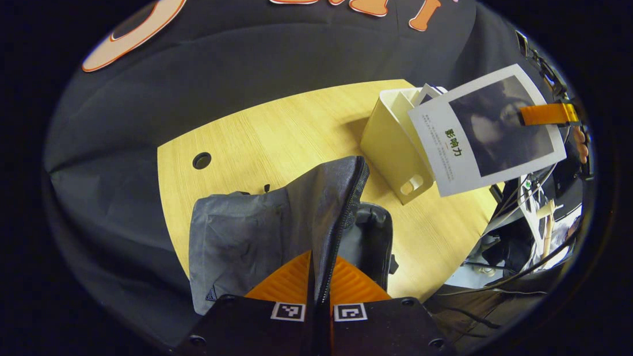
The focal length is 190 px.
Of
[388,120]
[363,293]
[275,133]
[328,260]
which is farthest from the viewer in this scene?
[275,133]

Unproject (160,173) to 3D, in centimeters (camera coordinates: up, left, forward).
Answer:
(1.5, 45.8, 39.6)

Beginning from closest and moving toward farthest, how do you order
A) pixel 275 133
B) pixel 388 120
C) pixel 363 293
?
pixel 363 293 → pixel 388 120 → pixel 275 133

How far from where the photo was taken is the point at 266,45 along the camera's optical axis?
33.2cm

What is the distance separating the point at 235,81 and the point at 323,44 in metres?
0.281

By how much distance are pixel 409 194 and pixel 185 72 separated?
2.101 ft

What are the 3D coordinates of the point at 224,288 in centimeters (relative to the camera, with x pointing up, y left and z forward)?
(-23.5, 17.3, 25.3)

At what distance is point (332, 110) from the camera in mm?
591

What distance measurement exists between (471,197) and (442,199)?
0.169m

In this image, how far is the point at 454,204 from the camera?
467mm

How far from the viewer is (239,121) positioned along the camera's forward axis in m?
0.515

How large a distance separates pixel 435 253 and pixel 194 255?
0.578 meters

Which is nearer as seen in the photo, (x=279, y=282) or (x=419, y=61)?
(x=279, y=282)

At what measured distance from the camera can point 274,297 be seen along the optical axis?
0.249ft

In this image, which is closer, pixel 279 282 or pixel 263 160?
pixel 279 282

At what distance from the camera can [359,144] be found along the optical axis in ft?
1.724

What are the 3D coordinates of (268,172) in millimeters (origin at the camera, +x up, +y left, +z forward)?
(16, 119, 445)

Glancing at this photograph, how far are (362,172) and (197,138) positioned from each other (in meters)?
0.539

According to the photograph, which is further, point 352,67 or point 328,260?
point 352,67

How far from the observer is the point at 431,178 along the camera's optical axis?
1.047ft

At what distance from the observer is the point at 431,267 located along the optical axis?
0.363 metres

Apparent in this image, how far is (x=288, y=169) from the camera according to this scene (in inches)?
17.91

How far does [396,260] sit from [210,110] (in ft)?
2.240
